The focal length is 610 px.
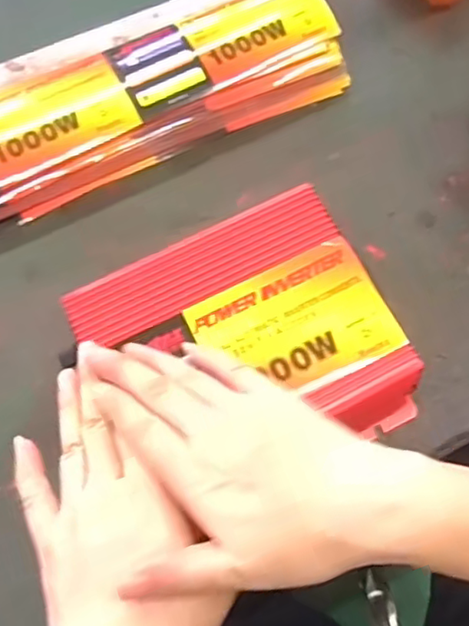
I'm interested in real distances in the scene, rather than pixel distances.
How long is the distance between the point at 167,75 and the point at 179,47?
2.6 cm

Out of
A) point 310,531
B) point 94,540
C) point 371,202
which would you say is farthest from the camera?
point 371,202

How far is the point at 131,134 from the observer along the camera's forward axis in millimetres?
461

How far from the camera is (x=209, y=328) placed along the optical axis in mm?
365

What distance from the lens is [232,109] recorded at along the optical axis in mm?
476

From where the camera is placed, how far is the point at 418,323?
16.31 inches

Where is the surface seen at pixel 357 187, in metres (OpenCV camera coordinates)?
(0.092, -0.093, 0.449)

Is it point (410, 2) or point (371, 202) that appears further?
point (410, 2)

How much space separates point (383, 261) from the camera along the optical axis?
0.435 meters

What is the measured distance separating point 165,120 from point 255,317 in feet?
0.609

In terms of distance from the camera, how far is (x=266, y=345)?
355 mm

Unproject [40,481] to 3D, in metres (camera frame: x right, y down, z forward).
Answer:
(-0.099, 0.088, 0.335)

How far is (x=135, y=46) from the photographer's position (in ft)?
1.571

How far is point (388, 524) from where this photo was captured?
0.271 m

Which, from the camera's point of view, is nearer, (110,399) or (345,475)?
(345,475)

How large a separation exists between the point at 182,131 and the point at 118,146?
0.047 metres

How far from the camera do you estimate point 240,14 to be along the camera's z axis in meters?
0.473

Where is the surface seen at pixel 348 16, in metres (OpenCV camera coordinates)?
(0.097, -0.252, 0.517)

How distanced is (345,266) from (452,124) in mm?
191

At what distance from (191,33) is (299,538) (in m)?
0.377

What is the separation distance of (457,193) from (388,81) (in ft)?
0.382

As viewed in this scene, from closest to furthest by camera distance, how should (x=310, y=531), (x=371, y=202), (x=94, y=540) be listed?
(x=310, y=531)
(x=94, y=540)
(x=371, y=202)

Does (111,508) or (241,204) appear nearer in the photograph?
(111,508)
